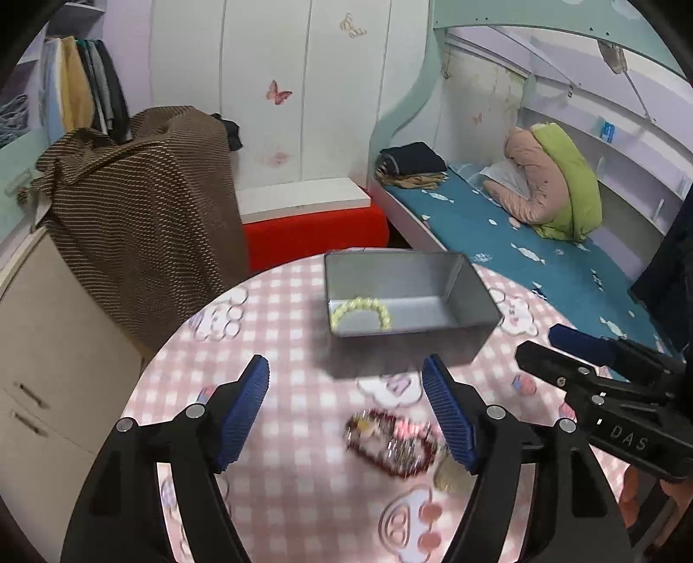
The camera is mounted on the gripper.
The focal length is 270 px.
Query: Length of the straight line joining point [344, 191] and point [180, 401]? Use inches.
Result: 49.1 in
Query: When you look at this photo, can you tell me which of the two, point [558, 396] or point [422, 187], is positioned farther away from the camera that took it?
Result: point [422, 187]
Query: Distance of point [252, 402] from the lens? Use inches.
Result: 3.7 in
